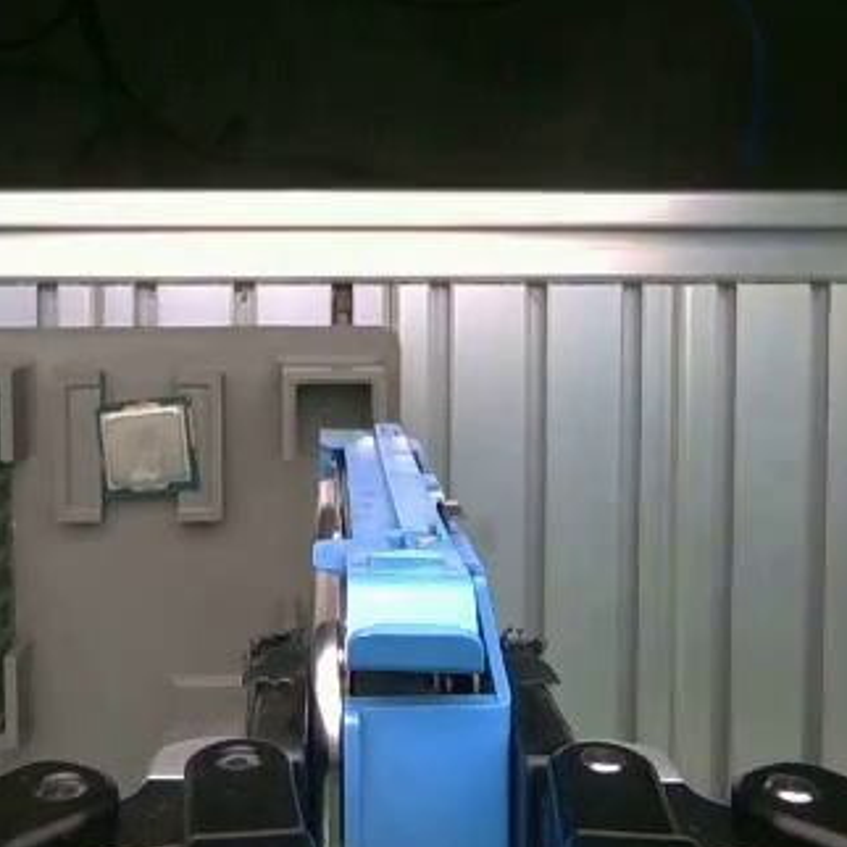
Input: From this photo, how wide is the square metal-capped processor at (148, 448)?
(A) 0.04 meters
(B) 0.07 meters
Output: A
